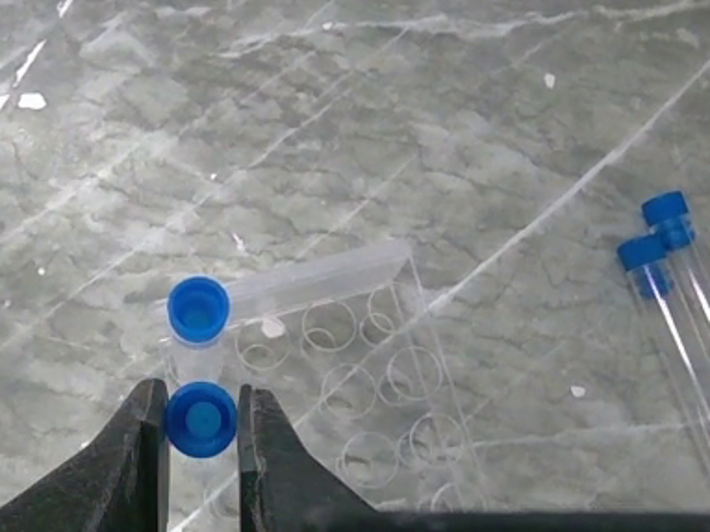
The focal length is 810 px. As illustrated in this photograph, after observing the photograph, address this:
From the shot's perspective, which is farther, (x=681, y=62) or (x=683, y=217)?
(x=681, y=62)

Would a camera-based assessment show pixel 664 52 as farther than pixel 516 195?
Yes

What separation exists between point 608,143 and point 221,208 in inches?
5.28

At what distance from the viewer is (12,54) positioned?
0.267 metres

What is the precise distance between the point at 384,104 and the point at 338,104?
16mm

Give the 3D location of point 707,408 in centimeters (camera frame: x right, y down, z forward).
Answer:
(10.9, 4.5, 26.7)

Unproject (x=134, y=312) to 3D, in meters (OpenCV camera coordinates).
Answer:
(-0.070, 0.015, 0.248)

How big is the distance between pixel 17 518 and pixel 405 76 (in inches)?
9.07

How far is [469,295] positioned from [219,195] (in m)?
0.087

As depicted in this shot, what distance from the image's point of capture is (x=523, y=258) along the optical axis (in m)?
0.273

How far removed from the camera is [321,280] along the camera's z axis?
0.260m

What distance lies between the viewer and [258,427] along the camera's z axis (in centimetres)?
11.9

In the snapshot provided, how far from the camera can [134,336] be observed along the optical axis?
9.65 inches

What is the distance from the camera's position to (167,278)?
252 millimetres

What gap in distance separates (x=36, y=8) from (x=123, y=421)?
8.06 inches

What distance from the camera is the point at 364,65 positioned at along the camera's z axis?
286mm

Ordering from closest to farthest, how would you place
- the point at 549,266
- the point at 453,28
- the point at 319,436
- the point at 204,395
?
1. the point at 204,395
2. the point at 319,436
3. the point at 549,266
4. the point at 453,28

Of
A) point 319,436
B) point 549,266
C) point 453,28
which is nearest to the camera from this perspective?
point 319,436

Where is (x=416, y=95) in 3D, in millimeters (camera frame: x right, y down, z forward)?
(20, -58, 285)

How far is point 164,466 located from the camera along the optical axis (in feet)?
0.432

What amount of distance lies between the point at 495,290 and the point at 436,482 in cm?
6.5

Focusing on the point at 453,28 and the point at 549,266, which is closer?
the point at 549,266

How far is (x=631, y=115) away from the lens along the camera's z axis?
295 millimetres
